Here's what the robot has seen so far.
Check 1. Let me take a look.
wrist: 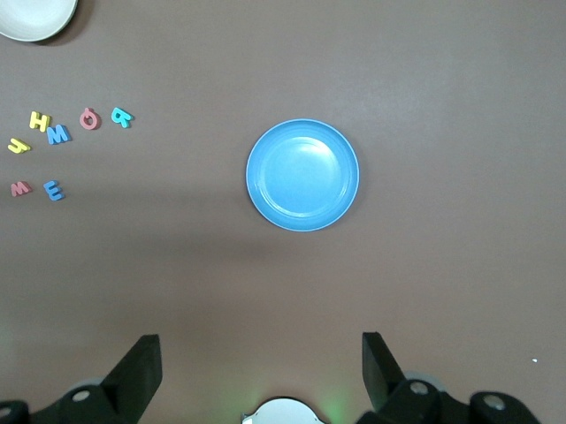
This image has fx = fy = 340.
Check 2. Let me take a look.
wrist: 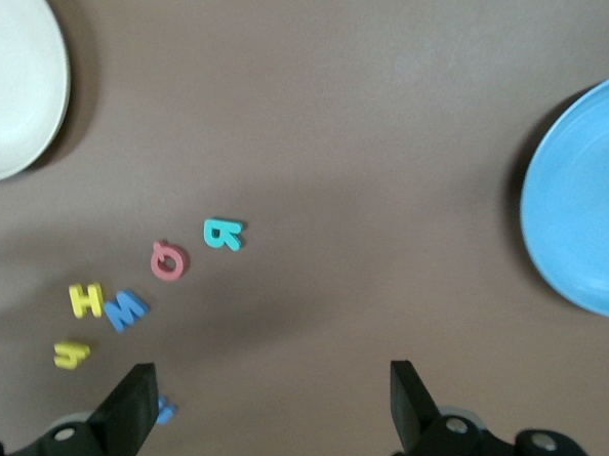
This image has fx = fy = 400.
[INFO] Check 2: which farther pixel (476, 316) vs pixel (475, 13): pixel (476, 316)
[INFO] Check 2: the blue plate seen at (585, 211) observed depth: 12.7 in
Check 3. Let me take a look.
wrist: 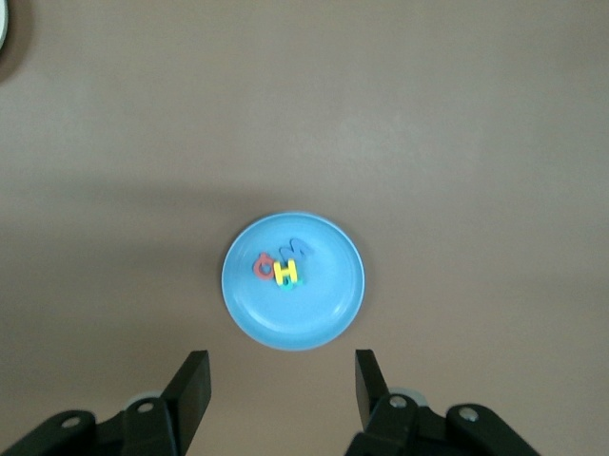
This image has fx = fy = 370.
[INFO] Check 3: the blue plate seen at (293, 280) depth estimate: 20.1 in
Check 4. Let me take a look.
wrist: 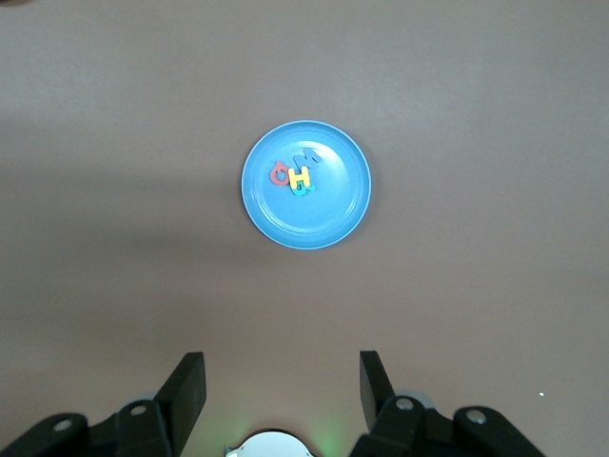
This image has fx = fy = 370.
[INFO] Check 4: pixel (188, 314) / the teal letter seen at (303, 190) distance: 11.6 in
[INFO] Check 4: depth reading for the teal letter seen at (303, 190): 22.6 in
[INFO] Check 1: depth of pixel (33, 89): 24.6 in
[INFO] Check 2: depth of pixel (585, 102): 11.5 in
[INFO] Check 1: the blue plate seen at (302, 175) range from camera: 24.2 in
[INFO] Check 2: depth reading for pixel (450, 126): 12.8 in
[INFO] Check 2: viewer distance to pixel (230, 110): 13.4 in
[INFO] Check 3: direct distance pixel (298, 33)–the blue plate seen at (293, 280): 12.8 in
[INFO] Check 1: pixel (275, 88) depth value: 23.3 in
